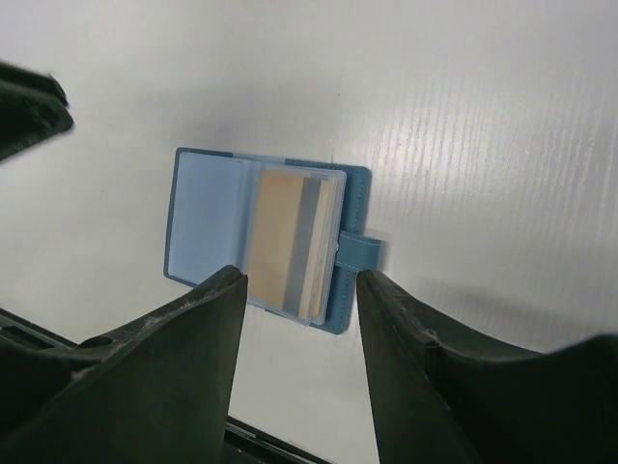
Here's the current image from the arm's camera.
### Tell which is farther away: the surface at column 300, row 229 or the surface at column 98, row 222. Reply in plain English.
It would be the surface at column 98, row 222.

### The surface at column 498, row 118 is how far from the camera? Reply in plain English.
The depth is 194 millimeters.

### Is the surface at column 317, row 314 or the surface at column 506, row 362 the nearer one? Reply in plain English.
The surface at column 506, row 362 is nearer the lens.

